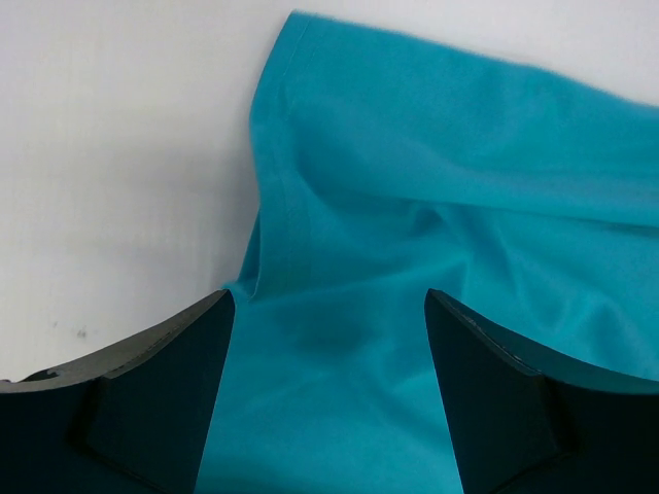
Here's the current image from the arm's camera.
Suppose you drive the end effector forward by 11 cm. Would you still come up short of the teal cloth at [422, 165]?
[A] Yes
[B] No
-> [B] No
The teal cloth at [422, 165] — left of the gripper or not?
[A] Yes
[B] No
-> [B] No
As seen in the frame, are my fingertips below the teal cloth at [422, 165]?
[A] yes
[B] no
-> [A] yes
